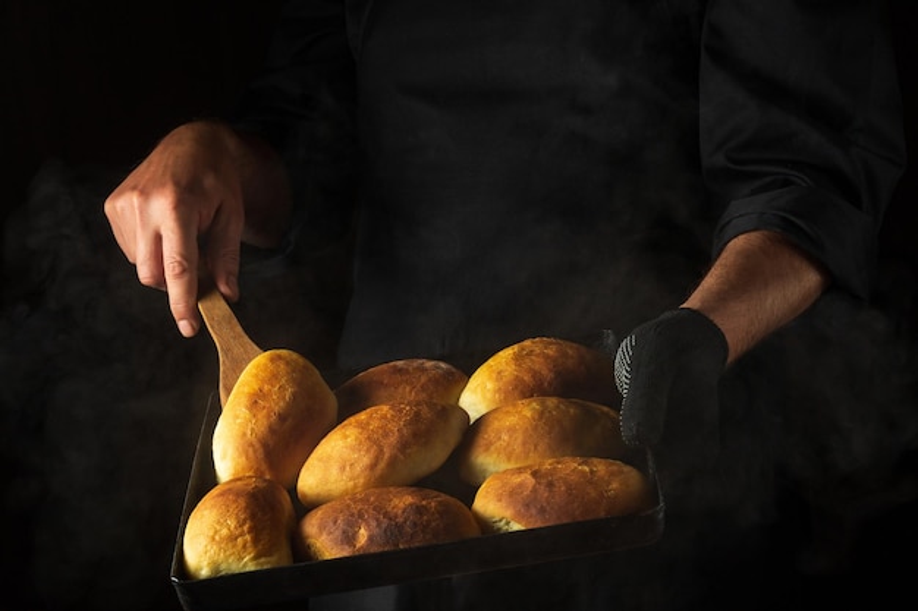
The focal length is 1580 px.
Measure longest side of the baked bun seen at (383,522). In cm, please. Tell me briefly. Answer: Approximately 11.9 cm.
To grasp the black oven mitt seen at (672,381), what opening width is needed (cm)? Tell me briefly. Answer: About 9.8 cm across.
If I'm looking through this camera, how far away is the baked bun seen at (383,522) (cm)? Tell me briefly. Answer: The depth is 106.2 cm.
